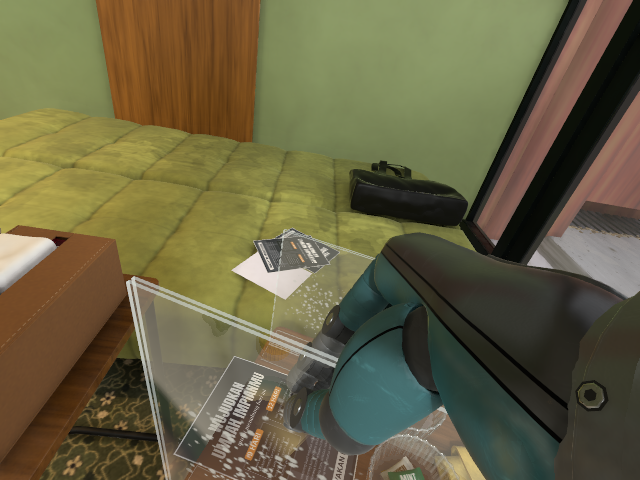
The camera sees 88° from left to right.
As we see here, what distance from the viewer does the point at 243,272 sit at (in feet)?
2.474

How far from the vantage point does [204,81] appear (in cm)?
146.8

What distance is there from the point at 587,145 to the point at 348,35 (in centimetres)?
99.0

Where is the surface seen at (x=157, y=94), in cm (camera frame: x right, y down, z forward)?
(-74.1, -66.3, 150.1)

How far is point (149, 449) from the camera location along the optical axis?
751 mm

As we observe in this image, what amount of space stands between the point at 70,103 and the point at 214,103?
27.05 inches

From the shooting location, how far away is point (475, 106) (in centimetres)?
151.9

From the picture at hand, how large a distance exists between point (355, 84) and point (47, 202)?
1.225m

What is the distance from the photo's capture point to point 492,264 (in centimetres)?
8.3

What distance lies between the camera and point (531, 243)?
1.329 m

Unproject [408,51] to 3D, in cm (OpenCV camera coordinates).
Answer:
(37.7, -80.4, 140.4)

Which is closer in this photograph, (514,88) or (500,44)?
(500,44)

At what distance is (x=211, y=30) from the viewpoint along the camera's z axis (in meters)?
1.362

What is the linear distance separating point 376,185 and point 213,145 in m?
0.747

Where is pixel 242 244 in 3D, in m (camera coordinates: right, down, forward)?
(-0.201, 0.012, 0.853)

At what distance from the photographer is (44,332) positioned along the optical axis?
32.3 cm

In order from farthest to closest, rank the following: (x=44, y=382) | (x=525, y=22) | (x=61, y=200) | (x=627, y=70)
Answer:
1. (x=525, y=22)
2. (x=627, y=70)
3. (x=61, y=200)
4. (x=44, y=382)

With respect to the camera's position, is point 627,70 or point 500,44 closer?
point 627,70

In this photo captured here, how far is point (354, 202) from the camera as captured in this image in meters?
1.086

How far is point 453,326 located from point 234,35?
1.610 m

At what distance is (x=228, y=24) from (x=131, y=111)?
0.613m

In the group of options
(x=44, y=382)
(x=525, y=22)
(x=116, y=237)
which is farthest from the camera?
(x=525, y=22)
